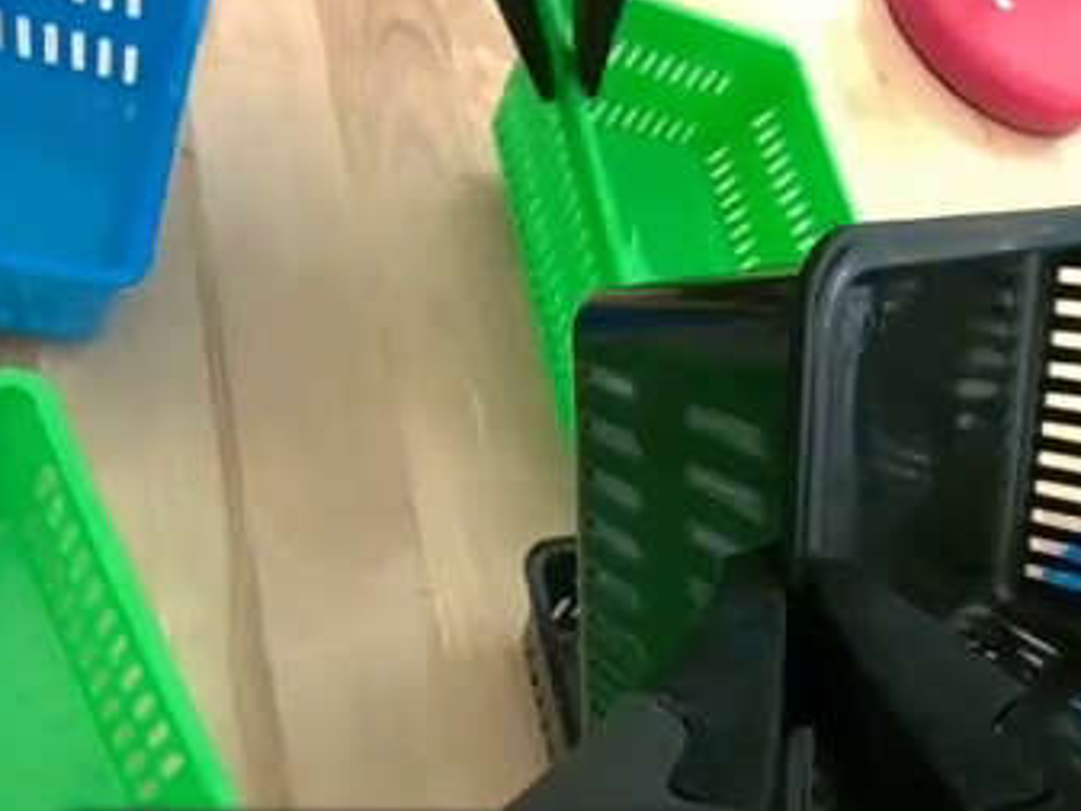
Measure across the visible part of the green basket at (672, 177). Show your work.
Physical size: about 11.3 cm
Edges: (515, 207), (819, 127)
Apparent size = sqrt((819 - 515)^2 + (207 - 127)^2) = 314 px
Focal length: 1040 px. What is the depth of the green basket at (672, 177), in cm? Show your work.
Distance = focal length * physical size / apparent size = 1040 * 11.3 / 314 = 37.4 cm
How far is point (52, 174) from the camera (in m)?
0.297
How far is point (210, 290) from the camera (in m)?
0.305
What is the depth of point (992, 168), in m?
0.508
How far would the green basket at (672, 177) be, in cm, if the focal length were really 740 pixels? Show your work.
Distance = focal length * physical size / apparent size = 740 * 11.3 / 314 = 26.6 cm
